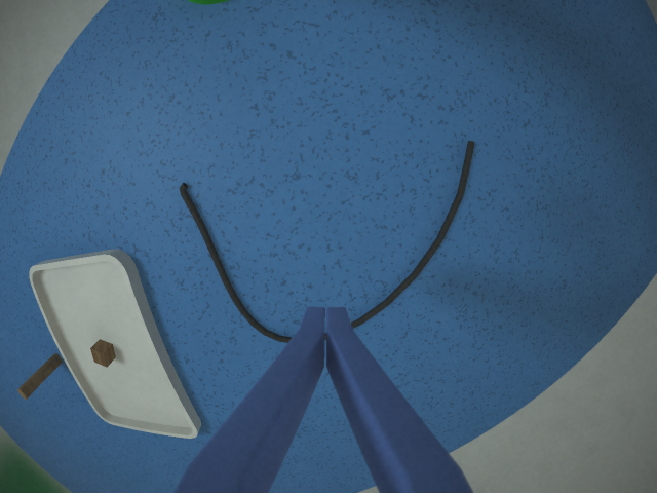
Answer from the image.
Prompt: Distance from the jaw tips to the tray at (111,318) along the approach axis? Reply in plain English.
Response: Looks like 10.4 centimetres.

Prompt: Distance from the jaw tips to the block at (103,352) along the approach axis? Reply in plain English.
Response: Looks like 8.6 centimetres.

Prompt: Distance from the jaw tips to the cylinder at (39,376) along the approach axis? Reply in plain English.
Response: Looks like 5.7 centimetres.

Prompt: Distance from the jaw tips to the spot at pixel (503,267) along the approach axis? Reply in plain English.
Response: Looks like 11.2 centimetres.

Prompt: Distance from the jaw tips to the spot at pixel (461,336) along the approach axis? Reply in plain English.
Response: Looks like 11.4 centimetres.

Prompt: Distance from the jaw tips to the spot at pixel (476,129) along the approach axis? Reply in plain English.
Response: Looks like 10.7 centimetres.

